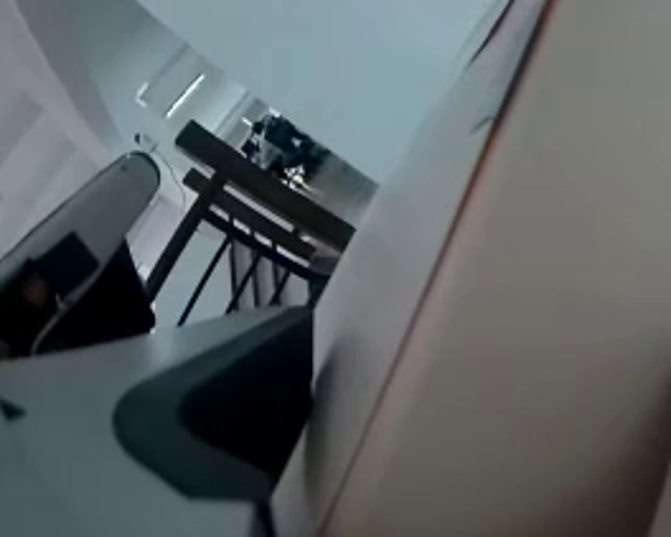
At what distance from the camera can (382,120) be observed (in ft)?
2.484

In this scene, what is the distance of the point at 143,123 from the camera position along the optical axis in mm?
4248

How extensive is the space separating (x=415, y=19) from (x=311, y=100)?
16.17 inches

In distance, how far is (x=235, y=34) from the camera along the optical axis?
738 millimetres

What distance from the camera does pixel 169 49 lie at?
13.880 ft

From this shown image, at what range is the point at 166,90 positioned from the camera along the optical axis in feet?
14.732

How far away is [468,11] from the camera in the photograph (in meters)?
0.389

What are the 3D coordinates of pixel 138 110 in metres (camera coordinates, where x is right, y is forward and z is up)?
(-2.307, 4.202, 1.565)

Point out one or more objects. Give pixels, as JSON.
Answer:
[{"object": "envelope", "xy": [527, 321]}]

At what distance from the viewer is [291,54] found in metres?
0.703

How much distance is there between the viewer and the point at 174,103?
4.622 m

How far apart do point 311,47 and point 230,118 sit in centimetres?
520.0

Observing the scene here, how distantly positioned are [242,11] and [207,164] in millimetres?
1433

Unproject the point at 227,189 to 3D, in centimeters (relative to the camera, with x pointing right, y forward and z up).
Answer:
(-58.7, 214.1, 39.3)
